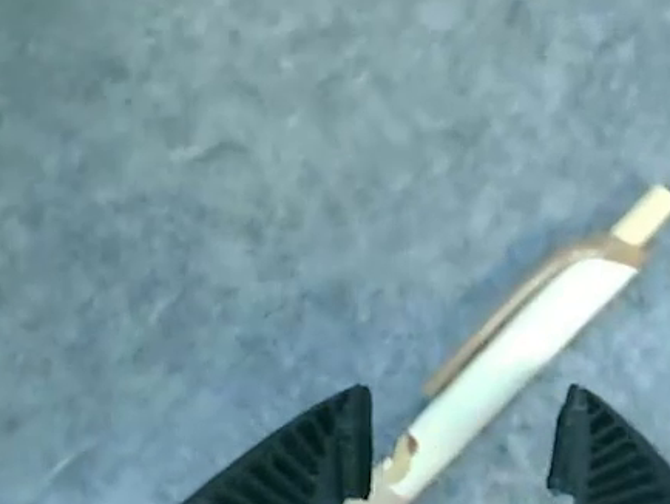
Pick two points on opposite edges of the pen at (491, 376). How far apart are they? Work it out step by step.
Real size ~ 1.4 cm
Opposite edges: (461, 347), (513, 398)
Size in the image = sqrt((513 - 461)**2 + (398 - 347)**2) = 73 px
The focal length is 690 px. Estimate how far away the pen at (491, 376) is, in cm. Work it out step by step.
Depth = focal length * real size / size in the image = 690 * 1.4 / 73 = 13.2 cm
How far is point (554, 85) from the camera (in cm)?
12.8
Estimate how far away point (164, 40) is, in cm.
14.3
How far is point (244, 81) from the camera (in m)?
0.14
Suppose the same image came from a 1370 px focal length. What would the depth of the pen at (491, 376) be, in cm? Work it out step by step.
Depth = focal length * real size / size in the image = 1370 * 1.4 / 73 = 26.3 cm
